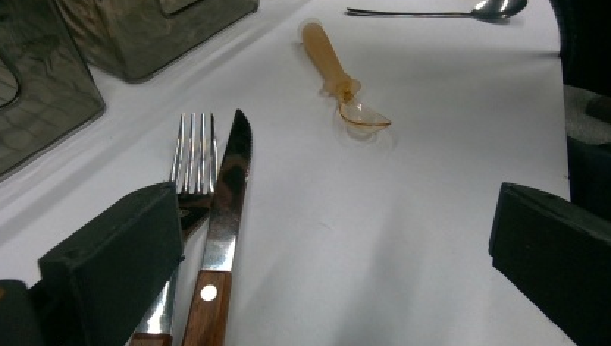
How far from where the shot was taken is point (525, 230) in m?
0.072

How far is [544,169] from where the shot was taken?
0.629 ft

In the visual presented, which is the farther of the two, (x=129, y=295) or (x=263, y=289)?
(x=263, y=289)

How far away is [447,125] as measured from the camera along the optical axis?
21.0cm

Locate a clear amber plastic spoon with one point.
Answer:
(341, 87)

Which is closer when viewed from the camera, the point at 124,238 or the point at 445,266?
the point at 124,238

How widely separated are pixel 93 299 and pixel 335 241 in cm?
10.7

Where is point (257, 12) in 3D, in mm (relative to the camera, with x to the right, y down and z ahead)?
(-43, -147, 289)

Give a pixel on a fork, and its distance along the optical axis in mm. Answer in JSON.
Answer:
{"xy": [194, 153], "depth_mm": 175}

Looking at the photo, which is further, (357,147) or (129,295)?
(357,147)

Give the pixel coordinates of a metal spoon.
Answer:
[498,8]

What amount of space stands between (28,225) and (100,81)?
10.7 cm

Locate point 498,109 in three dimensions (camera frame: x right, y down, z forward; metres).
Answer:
(0.139, -0.046, 0.226)

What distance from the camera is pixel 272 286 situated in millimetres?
133

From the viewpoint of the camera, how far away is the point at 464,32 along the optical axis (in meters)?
0.299

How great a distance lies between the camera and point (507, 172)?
0.615 feet

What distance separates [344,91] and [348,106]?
0.011m

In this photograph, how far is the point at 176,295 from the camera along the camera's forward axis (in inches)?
5.01

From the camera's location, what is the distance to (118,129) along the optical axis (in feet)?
0.598

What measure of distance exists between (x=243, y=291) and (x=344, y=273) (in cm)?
4.4

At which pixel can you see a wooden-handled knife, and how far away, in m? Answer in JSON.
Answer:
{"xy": [226, 216], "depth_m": 0.148}
